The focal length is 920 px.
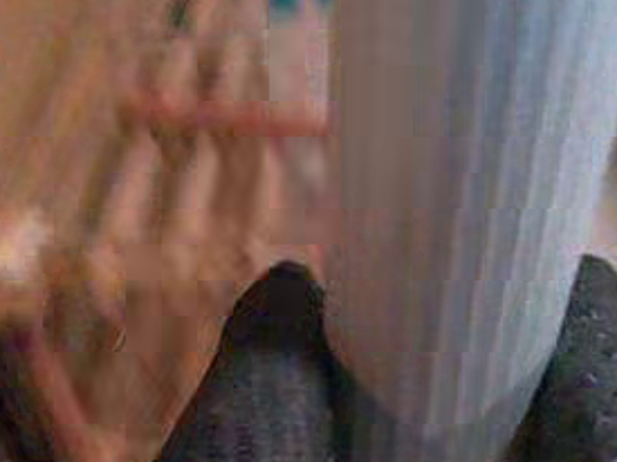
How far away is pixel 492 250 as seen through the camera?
0.214ft

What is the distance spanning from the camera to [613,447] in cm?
6.5

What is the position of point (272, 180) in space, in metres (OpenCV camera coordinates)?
(-0.025, -0.033, 0.604)

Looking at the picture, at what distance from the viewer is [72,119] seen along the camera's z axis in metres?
0.677

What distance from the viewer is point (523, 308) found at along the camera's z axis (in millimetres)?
69

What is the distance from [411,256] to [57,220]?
555mm

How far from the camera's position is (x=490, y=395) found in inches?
2.93

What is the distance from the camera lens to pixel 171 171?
63.2 centimetres

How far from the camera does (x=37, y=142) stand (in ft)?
2.178

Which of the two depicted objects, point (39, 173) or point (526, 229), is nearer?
point (526, 229)

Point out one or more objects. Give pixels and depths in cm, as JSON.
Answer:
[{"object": "broom pole", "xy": [487, 45], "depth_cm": 5.7}]

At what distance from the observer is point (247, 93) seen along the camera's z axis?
70.4cm

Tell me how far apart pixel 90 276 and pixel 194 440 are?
50.0 cm

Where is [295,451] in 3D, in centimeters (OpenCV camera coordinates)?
(-0.1, 1.7, 6.7)

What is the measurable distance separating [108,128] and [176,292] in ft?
0.540

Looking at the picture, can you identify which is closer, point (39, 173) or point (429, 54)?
point (429, 54)
